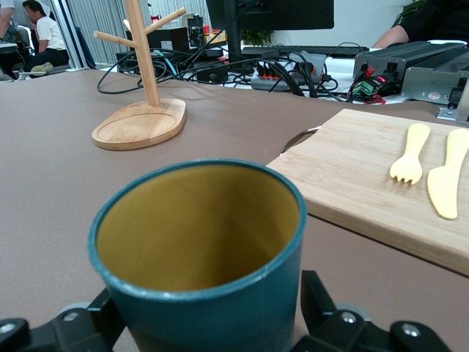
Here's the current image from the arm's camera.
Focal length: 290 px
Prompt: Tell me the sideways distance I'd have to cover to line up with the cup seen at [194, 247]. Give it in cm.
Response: Left by 1.5 centimetres.

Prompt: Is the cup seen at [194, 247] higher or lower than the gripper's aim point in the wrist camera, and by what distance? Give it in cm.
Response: Up by 2.2 centimetres.

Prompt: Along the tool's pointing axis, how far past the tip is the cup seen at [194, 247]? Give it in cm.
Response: About 0.5 centimetres.

